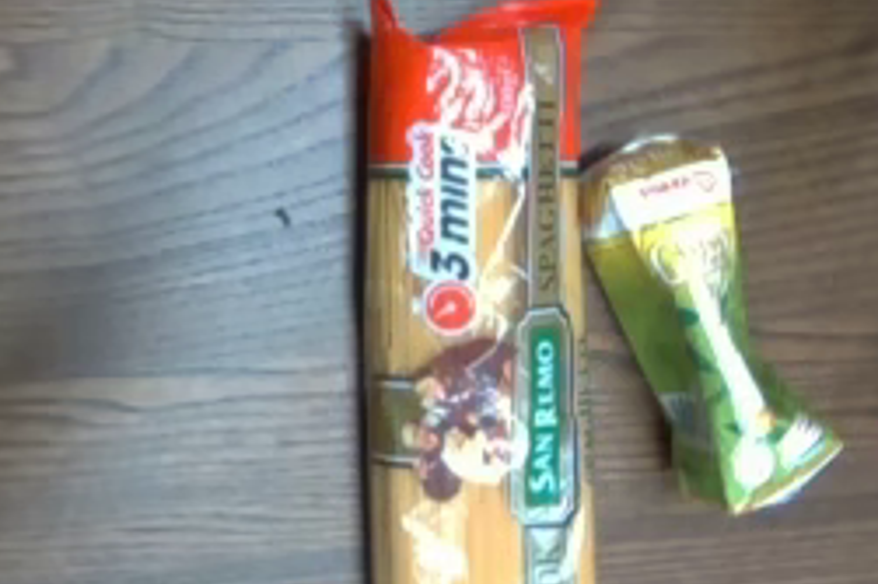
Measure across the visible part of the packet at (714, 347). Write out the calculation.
Actual span ≈ 13.8 cm
Edges: (633, 146), (776, 502)
Span in pixels = √((776 - 633)² + (502 - 146)²) = 384 px
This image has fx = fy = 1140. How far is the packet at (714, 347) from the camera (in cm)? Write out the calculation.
Distance = focal length · actual span / span in pixels = 1140 · 13.8 / 384 = 41.0 cm
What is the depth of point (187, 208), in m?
0.429
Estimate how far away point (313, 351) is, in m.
0.434
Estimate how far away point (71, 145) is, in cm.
42.3
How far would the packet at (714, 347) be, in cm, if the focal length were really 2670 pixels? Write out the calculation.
Distance = focal length · actual span / span in pixels = 2670 · 13.8 / 384 = 96.0 cm
